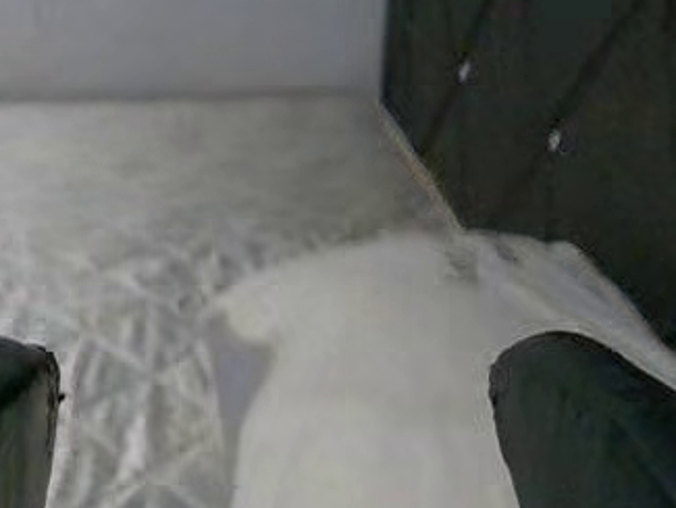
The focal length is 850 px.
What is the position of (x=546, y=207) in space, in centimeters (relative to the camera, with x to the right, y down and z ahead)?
(18.7, -4.1, 82.0)

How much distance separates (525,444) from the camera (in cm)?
10.3

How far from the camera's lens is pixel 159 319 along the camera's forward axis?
838 millimetres

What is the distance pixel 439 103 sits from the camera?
3.724ft

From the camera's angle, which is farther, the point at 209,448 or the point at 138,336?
the point at 138,336

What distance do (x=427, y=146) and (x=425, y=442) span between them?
0.770m

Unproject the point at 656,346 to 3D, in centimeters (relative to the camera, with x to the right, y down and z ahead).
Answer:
(19.3, 5.8, 55.5)

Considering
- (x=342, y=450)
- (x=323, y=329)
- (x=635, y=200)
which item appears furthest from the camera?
(x=635, y=200)

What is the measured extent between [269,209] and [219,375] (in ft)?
1.482

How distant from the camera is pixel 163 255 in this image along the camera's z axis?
37.70 inches

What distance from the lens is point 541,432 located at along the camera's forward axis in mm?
98

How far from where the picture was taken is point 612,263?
702 millimetres

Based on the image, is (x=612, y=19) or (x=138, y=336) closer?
(x=612, y=19)

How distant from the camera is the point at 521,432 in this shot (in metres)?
0.104

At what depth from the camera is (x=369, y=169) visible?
3.949ft

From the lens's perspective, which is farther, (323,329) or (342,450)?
(323,329)

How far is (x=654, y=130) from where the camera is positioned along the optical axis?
650mm

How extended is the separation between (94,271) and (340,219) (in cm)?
31.3

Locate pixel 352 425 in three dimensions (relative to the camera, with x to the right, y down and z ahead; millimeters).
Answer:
(8, 95, 470)

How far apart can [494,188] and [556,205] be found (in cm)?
14.6

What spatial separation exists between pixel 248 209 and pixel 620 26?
0.512 metres

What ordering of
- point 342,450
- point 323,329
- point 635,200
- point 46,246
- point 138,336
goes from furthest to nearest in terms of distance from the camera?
point 46,246, point 138,336, point 635,200, point 323,329, point 342,450

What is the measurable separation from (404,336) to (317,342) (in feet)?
0.192
